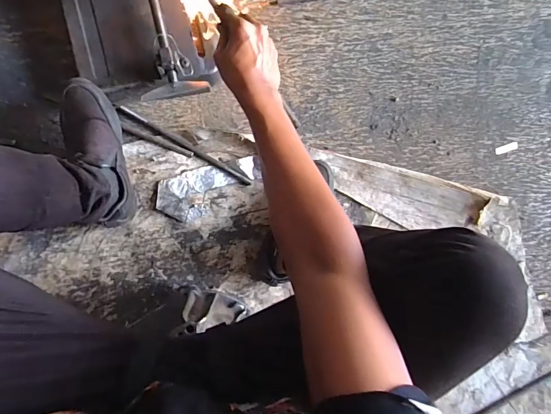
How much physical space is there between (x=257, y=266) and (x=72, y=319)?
1.338 ft

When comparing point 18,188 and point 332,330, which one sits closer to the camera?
point 332,330

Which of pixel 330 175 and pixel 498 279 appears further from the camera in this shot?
pixel 330 175

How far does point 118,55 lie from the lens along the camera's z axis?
2.183 ft

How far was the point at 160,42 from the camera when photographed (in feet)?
2.08

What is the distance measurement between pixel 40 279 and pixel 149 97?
0.41 meters

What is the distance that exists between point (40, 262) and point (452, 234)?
72.6cm

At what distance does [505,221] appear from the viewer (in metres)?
0.81

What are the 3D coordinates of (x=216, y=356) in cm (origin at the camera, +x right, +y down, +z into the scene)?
(-6.3, 16.2, 40.3)

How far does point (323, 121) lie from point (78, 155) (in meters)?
0.47

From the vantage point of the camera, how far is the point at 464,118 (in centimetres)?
80.6

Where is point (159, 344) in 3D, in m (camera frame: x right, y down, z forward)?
(-0.125, 0.149, 0.406)

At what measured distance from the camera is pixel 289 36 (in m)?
0.77

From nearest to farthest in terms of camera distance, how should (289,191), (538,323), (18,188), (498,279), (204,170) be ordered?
(498,279)
(289,191)
(18,188)
(204,170)
(538,323)

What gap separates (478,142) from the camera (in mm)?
803

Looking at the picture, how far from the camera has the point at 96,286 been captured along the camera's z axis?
0.72 metres

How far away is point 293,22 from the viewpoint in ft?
2.53

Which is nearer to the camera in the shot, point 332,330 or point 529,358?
point 332,330

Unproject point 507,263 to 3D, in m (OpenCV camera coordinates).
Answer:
(0.208, 0.051, 0.313)

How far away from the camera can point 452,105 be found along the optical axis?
0.80 m

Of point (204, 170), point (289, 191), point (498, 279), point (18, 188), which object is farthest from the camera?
point (204, 170)

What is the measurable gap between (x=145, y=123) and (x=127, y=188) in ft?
0.49

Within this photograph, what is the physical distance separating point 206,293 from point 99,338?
0.35 m
